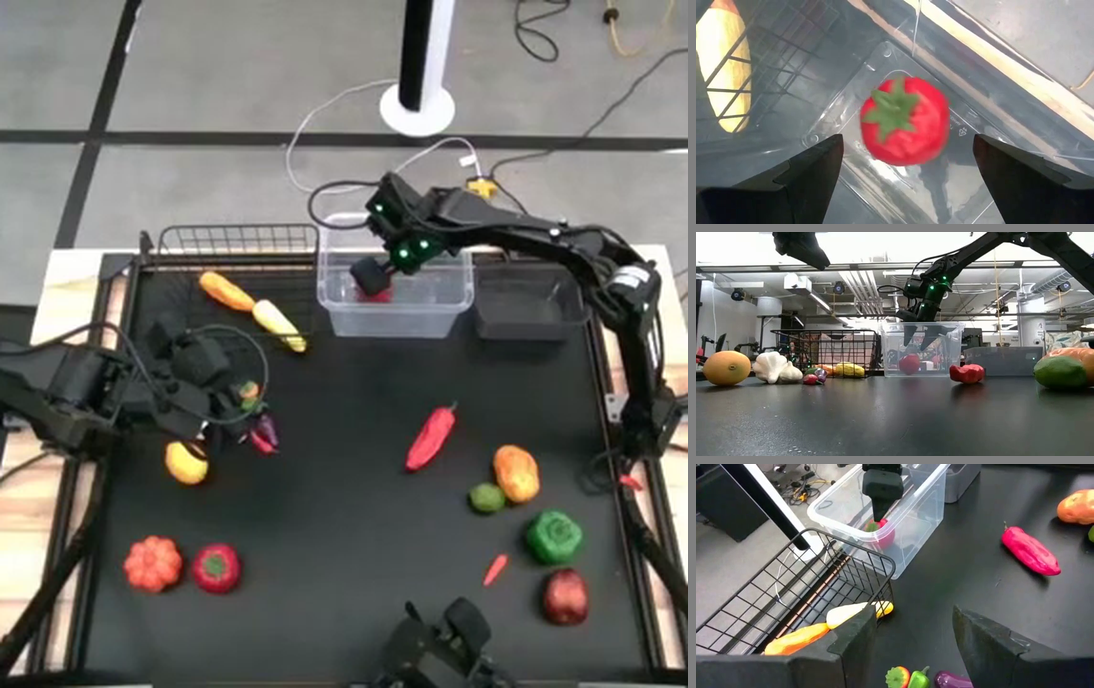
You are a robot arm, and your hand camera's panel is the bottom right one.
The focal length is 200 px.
> Using the camera on my hand, how far up or down is the carrot at (796, 639) from where I point? A rough figure will do.
Down by 0.17 m.
> What is the current distance between the fingertips and the corn cob at (843, 613)? A rough figure will do.
0.27 m.
> For alignment with the carrot at (796, 639), would you move the gripper left or right?
Left.
